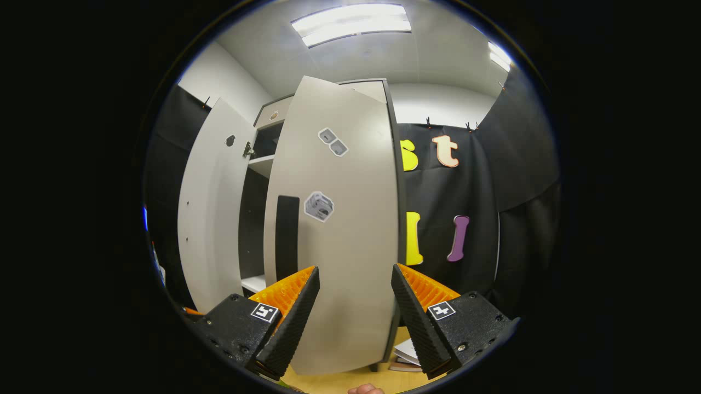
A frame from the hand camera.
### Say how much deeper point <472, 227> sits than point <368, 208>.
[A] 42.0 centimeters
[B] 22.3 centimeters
A

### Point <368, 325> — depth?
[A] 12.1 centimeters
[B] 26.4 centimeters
B

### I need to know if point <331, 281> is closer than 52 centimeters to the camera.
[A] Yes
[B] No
A

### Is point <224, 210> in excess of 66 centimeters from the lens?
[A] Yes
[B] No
B

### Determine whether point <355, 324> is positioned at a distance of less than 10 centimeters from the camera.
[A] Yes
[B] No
B

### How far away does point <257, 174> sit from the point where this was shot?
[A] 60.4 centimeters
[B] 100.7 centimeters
A

